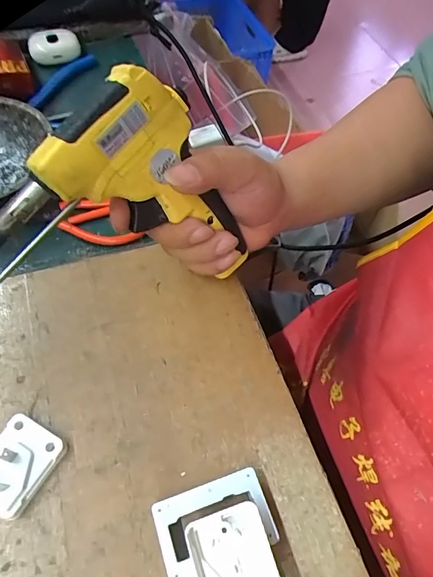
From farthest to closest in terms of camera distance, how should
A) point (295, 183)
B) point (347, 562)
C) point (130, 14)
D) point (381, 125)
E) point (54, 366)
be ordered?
point (130, 14) → point (381, 125) → point (295, 183) → point (54, 366) → point (347, 562)

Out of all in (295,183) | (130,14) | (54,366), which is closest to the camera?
(54,366)

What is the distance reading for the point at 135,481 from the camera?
24.1cm

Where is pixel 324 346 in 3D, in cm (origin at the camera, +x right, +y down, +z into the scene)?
(9.8, 5.3, 36.9)

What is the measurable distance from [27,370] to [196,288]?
130 mm

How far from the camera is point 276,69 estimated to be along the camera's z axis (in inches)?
64.56

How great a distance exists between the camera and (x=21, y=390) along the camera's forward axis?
0.27 metres

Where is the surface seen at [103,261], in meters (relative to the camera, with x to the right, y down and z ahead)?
(-0.090, -0.021, 0.321)

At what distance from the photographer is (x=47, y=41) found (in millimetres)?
429

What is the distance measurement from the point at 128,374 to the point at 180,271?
0.294ft

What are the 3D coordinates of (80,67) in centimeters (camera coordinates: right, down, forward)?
(-14.2, -23.1, 42.6)

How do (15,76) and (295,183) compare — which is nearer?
(295,183)

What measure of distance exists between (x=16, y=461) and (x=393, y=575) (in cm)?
24.1

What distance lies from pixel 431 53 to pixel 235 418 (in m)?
0.33

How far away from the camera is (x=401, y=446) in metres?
0.23

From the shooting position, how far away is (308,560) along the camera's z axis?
0.23m

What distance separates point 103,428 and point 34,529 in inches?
2.46

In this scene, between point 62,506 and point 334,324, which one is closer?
point 62,506

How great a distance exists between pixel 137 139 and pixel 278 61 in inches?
65.16

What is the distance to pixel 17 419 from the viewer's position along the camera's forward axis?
245mm

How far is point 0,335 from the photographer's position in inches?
11.18

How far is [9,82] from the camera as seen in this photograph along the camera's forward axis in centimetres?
38.6

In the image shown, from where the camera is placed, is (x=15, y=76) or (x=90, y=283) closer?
(x=90, y=283)
